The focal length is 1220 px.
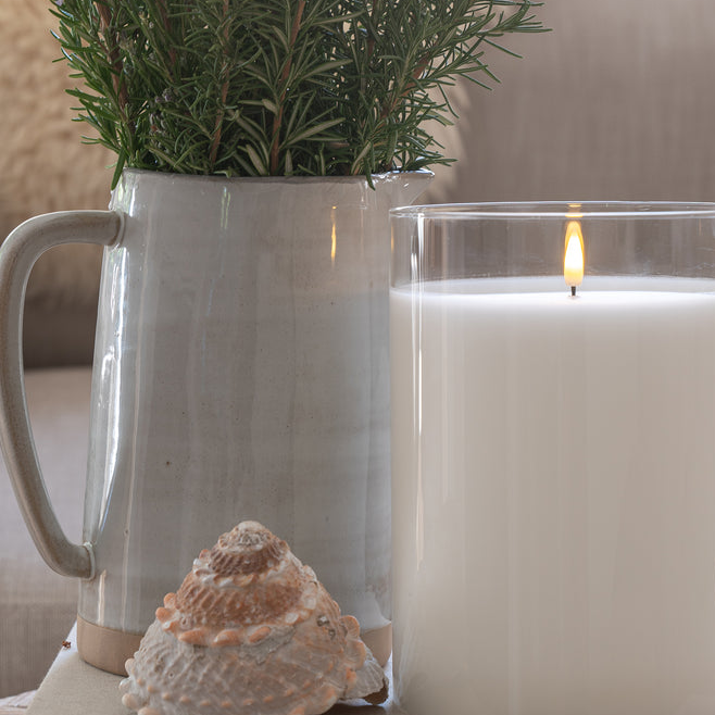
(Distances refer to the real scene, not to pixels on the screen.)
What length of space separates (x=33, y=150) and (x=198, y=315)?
101cm

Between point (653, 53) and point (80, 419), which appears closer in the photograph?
point (80, 419)

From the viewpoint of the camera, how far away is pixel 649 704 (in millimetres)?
450

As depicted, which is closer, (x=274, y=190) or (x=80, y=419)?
(x=274, y=190)

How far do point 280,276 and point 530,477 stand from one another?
136 mm

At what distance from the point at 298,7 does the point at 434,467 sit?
18cm

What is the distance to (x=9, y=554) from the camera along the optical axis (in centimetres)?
101

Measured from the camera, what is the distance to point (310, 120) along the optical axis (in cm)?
50

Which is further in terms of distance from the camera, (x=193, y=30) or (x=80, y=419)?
(x=80, y=419)

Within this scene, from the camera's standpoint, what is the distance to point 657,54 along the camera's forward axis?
60.2 inches

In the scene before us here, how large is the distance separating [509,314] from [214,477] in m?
0.15

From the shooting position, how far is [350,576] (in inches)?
20.5

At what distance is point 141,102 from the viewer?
1.66 ft

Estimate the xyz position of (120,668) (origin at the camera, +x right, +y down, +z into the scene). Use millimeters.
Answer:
(-100, 131, 522)

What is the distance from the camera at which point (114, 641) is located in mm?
524

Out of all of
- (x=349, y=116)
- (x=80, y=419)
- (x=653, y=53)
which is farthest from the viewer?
(x=653, y=53)

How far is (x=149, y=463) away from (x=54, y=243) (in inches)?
4.0

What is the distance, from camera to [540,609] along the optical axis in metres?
0.45

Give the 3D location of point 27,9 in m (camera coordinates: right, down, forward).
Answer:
(-0.38, -0.40, 1.41)

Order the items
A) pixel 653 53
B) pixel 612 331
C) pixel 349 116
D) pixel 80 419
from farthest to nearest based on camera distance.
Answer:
pixel 653 53 → pixel 80 419 → pixel 349 116 → pixel 612 331

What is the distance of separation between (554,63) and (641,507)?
1.18m

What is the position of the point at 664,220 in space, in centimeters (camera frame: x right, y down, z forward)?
(11, -5, 44)

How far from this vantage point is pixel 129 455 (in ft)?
1.70
